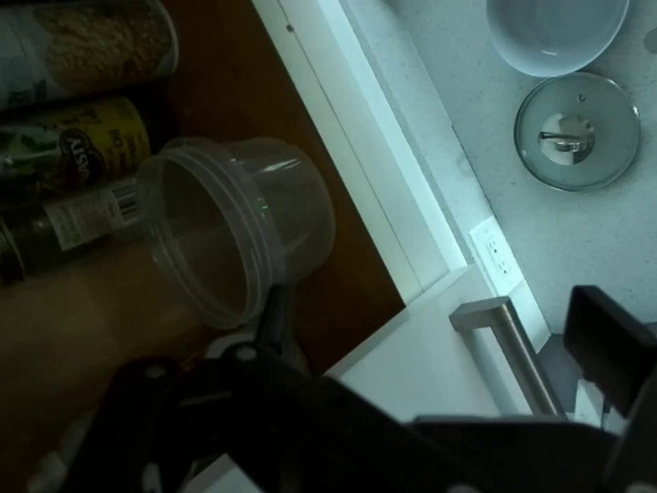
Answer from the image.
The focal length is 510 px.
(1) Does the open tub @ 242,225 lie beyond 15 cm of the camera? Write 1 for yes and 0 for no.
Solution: 1
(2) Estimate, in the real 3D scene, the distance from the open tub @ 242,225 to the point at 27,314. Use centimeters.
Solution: Close to 28.0 cm.
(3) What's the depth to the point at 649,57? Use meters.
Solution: Estimated at 0.624 m.
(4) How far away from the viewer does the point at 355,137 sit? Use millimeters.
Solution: Looks like 311 mm.
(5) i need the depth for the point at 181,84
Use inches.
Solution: It's 14.6 in away.
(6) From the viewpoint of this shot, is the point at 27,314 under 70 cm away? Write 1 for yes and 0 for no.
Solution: 1
